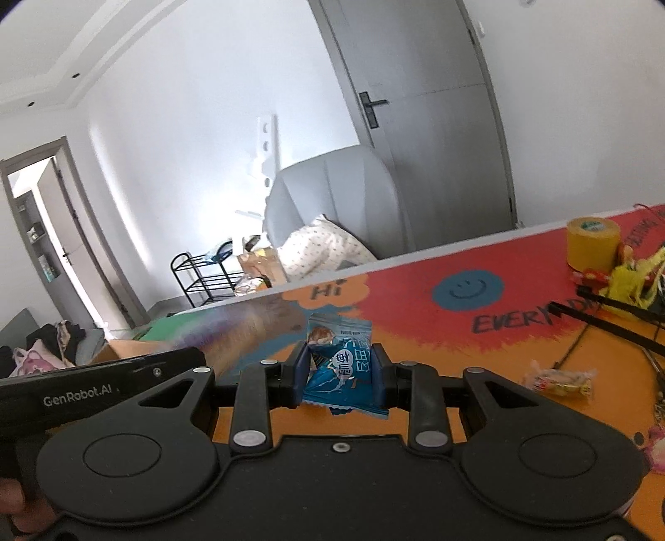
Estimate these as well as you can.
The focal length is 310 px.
small wrapped snack (x, y):
(558, 381)
farther object (point (522, 218) | the blue snack packet):
Point (522, 218)
pixel of the table:
(415, 303)
